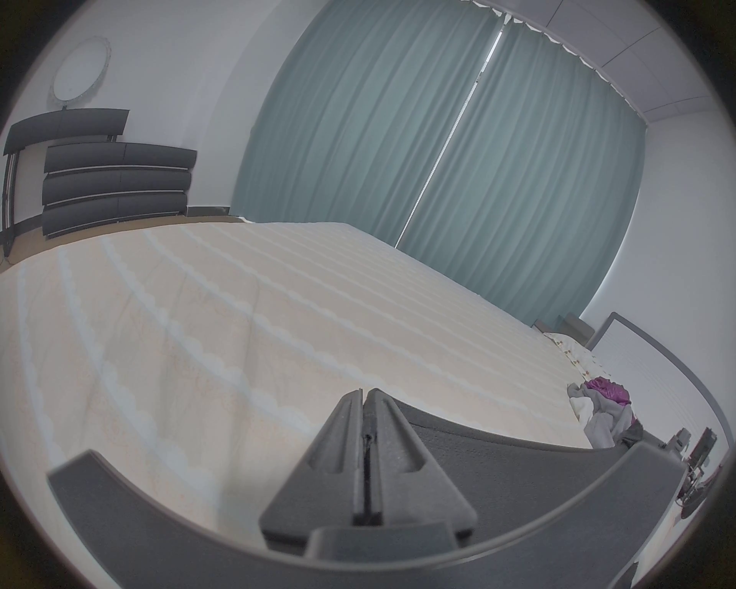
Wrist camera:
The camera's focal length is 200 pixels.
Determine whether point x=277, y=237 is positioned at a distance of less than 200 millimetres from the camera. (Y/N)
N.
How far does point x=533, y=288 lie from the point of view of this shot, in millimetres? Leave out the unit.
1257
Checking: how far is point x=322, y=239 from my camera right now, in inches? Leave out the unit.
25.0
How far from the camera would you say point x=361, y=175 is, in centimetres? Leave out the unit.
131.7
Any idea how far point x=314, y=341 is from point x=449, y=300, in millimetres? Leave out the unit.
544
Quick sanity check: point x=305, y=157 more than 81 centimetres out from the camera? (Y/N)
Y.
